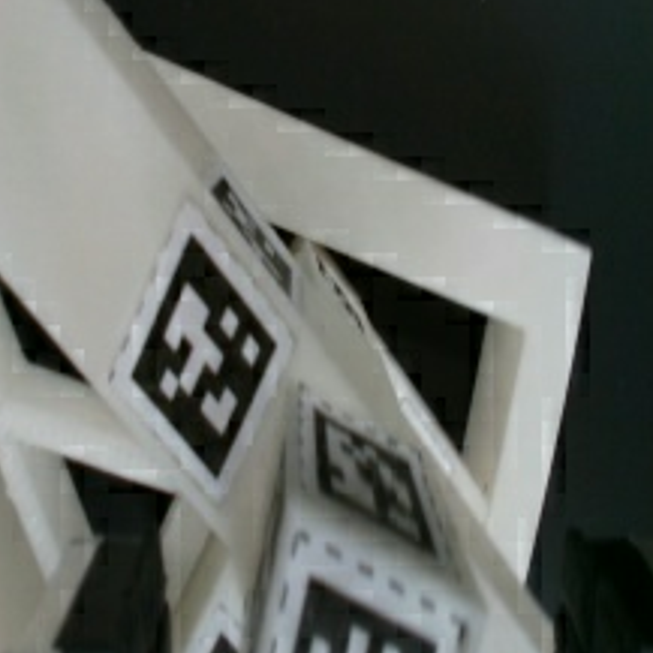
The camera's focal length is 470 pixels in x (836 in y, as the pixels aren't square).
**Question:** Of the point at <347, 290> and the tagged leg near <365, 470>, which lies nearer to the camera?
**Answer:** tagged leg near <365, 470>

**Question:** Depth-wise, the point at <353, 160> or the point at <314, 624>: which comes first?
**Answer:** point at <314, 624>

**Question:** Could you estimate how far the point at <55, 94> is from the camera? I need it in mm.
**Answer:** 88

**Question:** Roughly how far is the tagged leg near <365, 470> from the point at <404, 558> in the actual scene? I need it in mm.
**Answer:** 15

